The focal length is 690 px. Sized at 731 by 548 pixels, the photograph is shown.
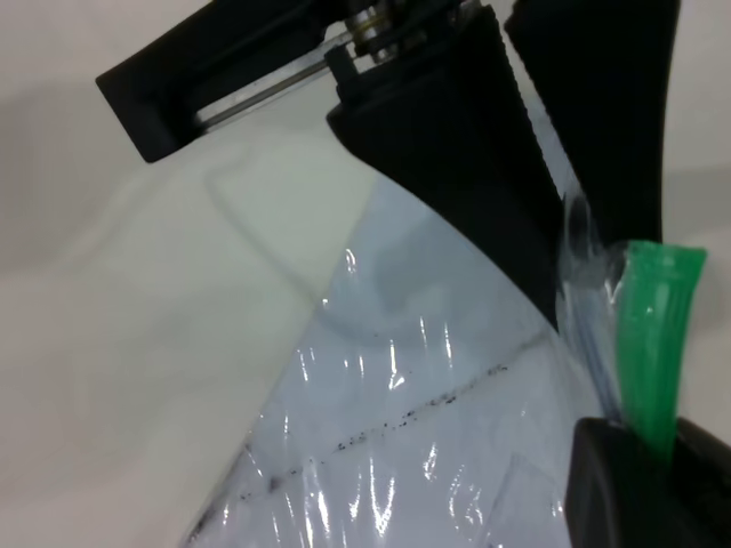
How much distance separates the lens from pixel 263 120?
0.348 meters

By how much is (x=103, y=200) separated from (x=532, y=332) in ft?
0.766

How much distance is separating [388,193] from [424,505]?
0.134 meters

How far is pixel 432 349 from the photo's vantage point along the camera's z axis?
0.282m

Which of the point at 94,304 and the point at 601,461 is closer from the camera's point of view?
the point at 601,461

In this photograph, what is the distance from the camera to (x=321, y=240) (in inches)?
12.50

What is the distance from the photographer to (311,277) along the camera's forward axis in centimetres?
31.4

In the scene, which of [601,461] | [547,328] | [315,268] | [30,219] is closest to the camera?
[601,461]

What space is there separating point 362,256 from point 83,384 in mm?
152

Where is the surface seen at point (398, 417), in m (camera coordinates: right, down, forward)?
(0.016, 0.055, 0.279)

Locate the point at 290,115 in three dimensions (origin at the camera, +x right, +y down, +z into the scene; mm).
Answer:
(-34, -81, 344)

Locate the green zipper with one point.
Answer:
[653,341]

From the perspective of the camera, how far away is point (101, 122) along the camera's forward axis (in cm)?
38.5

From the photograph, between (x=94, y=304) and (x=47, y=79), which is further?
(x=47, y=79)

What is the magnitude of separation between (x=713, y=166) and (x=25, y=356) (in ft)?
1.078

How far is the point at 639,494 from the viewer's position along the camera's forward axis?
0.318ft

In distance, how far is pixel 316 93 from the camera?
13.44 inches

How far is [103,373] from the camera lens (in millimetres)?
338

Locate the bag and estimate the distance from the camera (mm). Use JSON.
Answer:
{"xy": [434, 434], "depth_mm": 272}
